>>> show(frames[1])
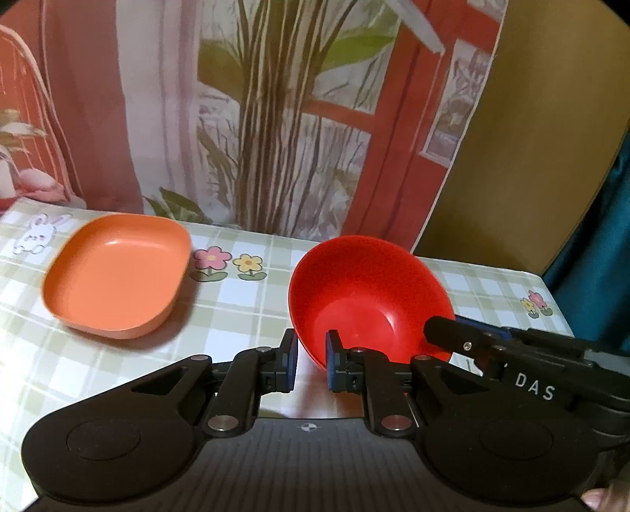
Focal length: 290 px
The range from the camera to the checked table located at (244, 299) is 27.5 centimetres.
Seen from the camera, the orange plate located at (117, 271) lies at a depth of 25.7 centimetres.
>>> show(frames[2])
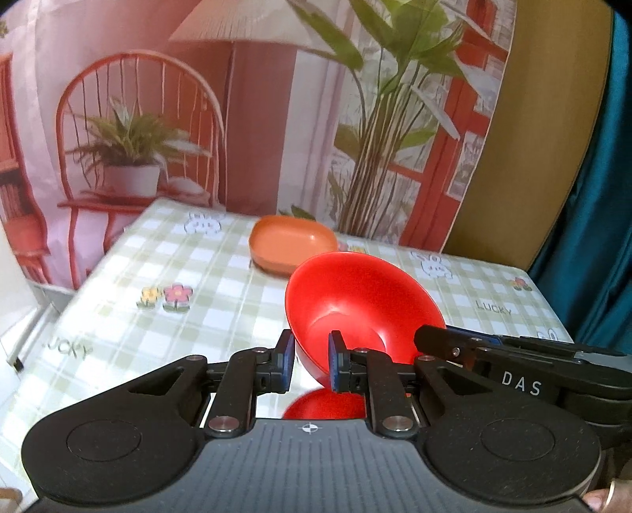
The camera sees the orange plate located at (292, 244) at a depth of 53.3 centimetres.
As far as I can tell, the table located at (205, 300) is 39.6 centimetres from the camera.
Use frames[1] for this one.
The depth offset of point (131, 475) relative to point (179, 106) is -22.8 centimetres.
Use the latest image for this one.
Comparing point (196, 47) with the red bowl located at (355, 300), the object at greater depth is point (196, 47).
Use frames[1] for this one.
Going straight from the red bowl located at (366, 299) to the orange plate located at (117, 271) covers 24.3 centimetres.
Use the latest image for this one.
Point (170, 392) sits 7.2 centimetres from the camera.
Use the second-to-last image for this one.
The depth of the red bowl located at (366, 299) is 21.3 centimetres.
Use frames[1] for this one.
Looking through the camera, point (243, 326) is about 25.4 centimetres away.
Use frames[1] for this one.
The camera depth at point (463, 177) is 33.6 centimetres.
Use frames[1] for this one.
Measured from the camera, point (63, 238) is 27.4 centimetres away.
